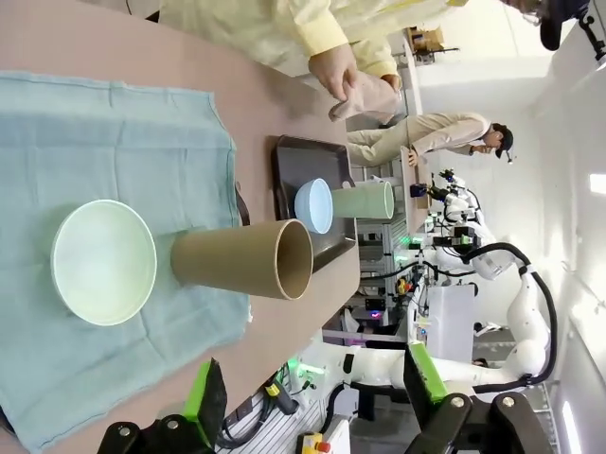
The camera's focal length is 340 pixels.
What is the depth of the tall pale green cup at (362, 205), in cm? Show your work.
Physical size ≈ 7.7 cm
Opposite edges: (362, 184), (362, 218)
Size in the image = 218 − 184 = 34 px
Depth = focal length × physical size / size in the image = 340 × 7.7 / 34 = 77.0 cm
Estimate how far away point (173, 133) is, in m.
0.426
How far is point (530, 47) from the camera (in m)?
3.162
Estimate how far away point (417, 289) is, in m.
2.239
